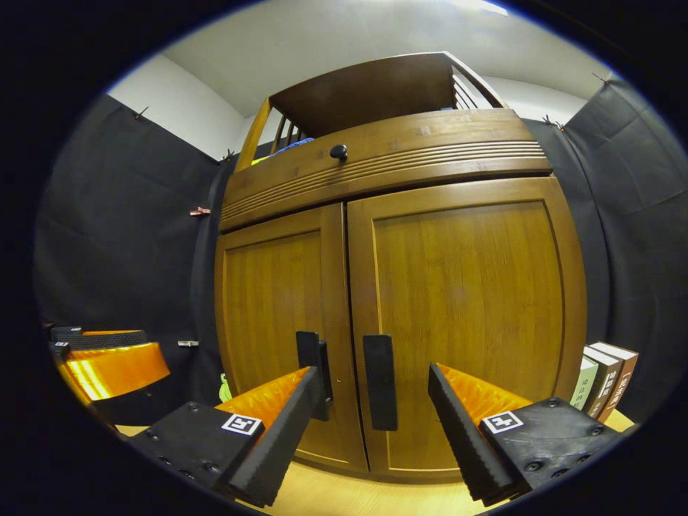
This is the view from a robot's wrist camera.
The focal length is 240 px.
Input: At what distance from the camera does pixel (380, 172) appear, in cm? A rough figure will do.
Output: 28 centimetres
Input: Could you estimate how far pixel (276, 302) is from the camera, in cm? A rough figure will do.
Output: 32 centimetres
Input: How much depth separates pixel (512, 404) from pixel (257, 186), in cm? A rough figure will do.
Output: 32 centimetres
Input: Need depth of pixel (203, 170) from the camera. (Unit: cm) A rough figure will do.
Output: 99 centimetres
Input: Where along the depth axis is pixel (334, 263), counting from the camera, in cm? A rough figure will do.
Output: 29 centimetres
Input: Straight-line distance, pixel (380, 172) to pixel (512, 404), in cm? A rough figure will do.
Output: 30 centimetres
